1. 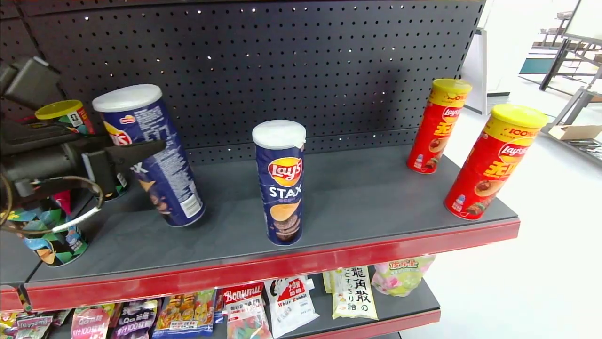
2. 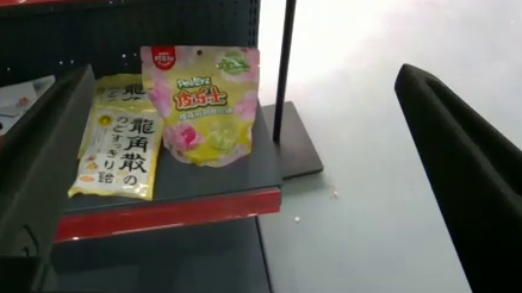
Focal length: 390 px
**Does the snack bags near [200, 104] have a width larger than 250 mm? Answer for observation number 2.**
nope

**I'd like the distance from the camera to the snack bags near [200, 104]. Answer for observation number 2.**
about 588 mm

